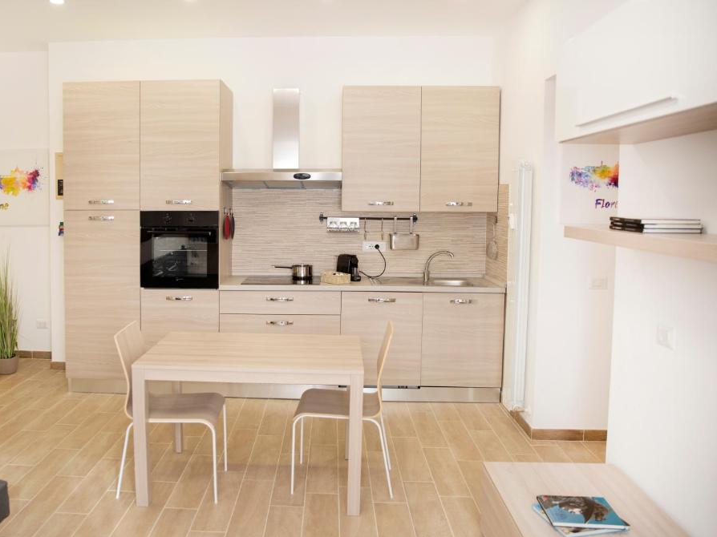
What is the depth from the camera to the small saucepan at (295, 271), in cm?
510.2
